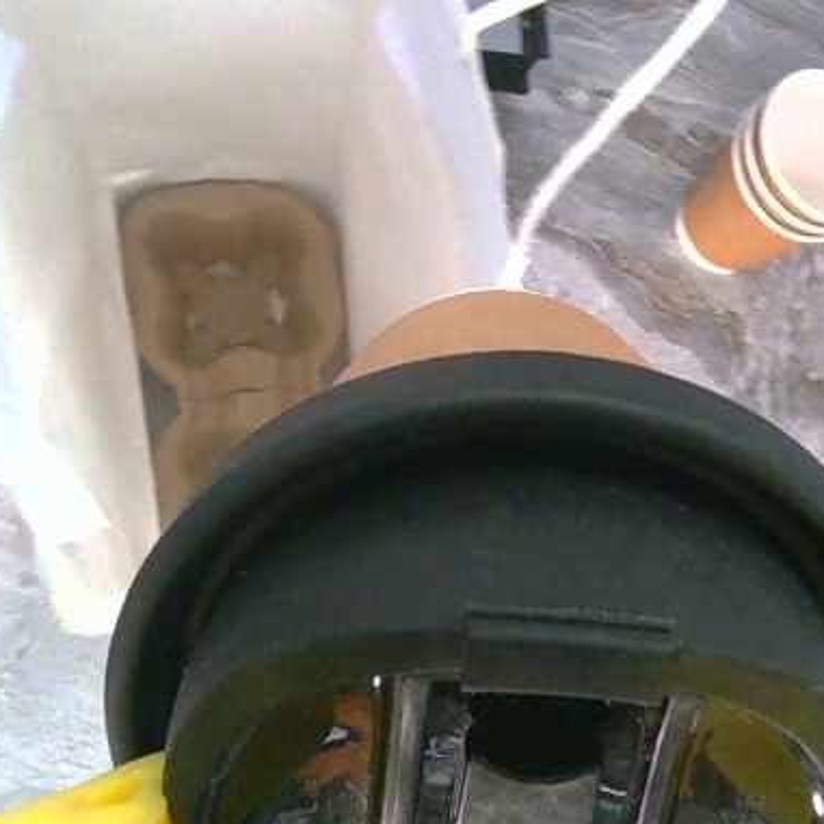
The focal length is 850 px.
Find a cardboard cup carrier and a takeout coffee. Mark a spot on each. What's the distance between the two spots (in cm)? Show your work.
Cardboard cup carrier: at (232, 314), depth ≈ 46.5 cm
Takeout coffee: at (489, 329), depth ≈ 12.4 cm
Gap in the image plane ≈ 16.1 cm
Depth gap = 46.5 - 12.4 = 34.1 cm
Distance = √(gap in the image plane² + depth gap²) = √(16.1² + 34.1²) = 37.7 cm
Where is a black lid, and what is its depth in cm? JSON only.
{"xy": [522, 617], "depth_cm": 6.5}
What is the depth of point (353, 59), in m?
0.321
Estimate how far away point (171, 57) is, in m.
0.314
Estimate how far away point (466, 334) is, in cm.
12.3
